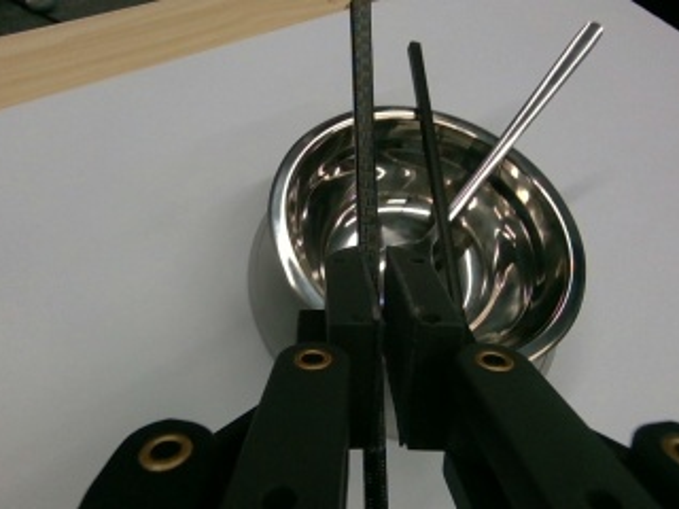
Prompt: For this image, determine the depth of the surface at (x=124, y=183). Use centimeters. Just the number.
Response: 24.1

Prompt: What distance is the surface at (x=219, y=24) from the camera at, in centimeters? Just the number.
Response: 35.4

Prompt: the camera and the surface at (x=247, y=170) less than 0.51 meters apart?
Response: Yes

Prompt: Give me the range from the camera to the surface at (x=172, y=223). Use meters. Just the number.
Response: 0.233

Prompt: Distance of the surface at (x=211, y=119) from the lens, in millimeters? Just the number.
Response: 275

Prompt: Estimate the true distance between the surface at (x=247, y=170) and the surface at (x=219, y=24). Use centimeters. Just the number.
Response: 16.7

